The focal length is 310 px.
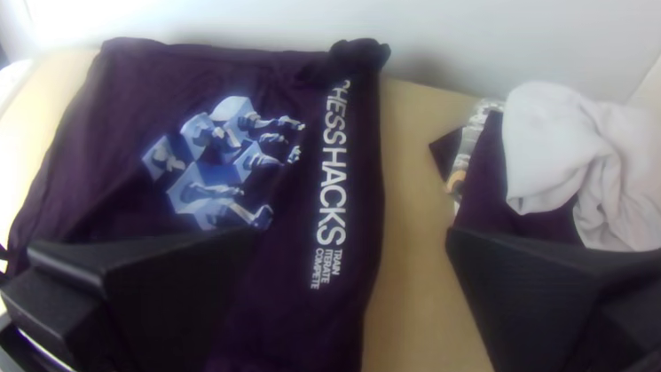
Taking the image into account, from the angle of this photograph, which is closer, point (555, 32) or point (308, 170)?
point (308, 170)

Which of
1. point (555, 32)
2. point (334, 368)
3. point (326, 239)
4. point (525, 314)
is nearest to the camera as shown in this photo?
point (525, 314)

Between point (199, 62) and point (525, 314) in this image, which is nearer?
point (525, 314)

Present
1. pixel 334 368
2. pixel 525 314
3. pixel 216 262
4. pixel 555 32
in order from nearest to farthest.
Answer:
pixel 525 314 → pixel 216 262 → pixel 334 368 → pixel 555 32

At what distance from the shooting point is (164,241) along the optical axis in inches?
2.61

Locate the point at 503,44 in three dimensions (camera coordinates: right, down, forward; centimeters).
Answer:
(31.7, -25.6, 45.2)

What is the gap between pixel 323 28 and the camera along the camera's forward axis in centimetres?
50.1

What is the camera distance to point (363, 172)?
1.101 feet

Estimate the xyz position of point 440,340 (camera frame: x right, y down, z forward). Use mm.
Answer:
(109, 162, 272)

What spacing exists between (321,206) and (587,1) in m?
0.570

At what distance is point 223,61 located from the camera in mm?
450

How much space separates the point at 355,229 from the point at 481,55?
427 millimetres

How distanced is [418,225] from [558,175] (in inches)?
6.74

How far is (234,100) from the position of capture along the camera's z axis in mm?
403

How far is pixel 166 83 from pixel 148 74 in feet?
0.203

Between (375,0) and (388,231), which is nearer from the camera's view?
(388,231)

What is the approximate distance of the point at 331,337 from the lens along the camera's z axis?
23.7cm

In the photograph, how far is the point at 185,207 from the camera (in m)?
0.316

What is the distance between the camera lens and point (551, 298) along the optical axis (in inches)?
1.99

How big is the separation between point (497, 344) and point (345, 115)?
0.327m

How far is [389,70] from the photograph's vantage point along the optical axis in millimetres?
560

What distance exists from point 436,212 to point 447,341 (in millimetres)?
152

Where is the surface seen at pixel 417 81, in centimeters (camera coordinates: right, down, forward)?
(17.4, -20.9, 56.9)
